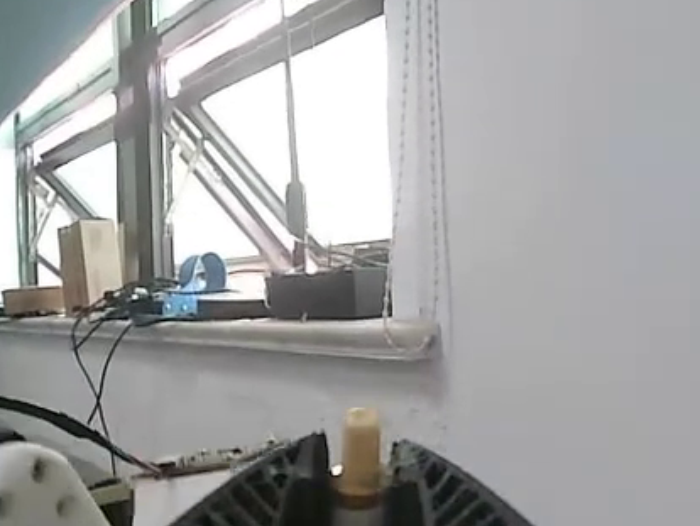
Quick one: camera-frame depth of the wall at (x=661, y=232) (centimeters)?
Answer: 49.4 cm
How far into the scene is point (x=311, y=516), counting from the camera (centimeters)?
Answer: 11.6 cm
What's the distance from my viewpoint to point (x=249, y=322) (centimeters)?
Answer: 94.7 cm
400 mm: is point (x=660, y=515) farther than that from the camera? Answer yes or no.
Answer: yes
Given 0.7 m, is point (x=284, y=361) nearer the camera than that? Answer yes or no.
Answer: no
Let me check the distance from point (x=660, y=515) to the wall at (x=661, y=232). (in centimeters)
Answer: 18.8 cm
